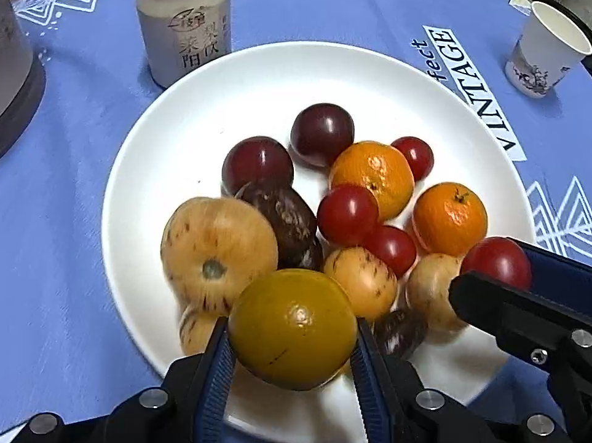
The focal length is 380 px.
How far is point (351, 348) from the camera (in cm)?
10.5
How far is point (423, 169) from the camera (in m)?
0.220
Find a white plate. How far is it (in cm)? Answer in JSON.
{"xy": [252, 92], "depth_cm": 24.8}
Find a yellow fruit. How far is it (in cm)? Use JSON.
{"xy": [292, 323], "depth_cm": 9.6}
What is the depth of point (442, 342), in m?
0.196
